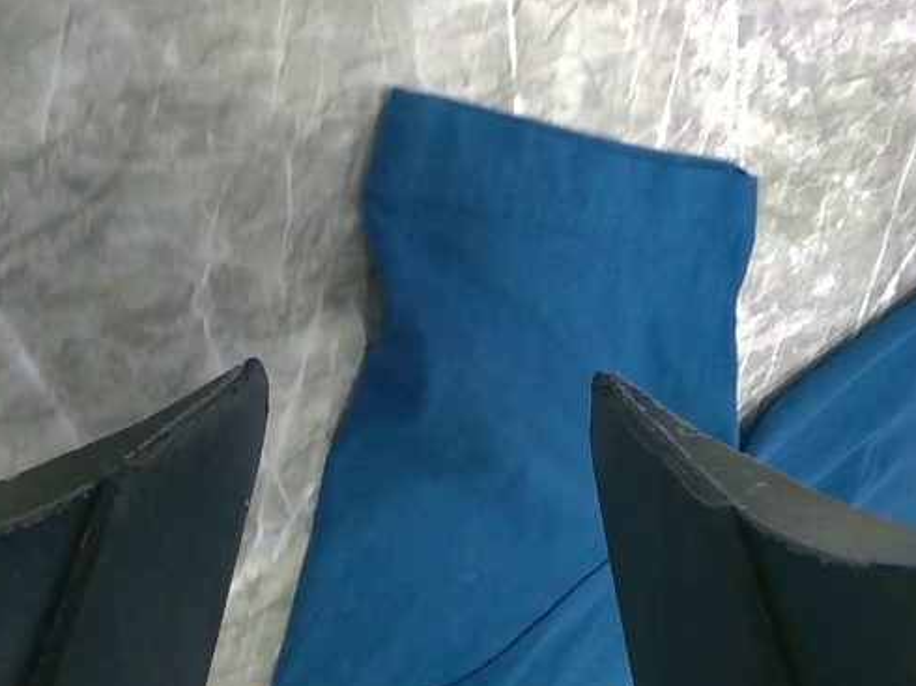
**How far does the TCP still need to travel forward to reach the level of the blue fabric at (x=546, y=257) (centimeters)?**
6.4cm.

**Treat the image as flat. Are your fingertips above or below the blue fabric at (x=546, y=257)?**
Below.

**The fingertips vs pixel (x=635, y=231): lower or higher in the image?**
Lower.

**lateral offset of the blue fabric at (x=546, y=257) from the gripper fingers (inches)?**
1.2in to the right.

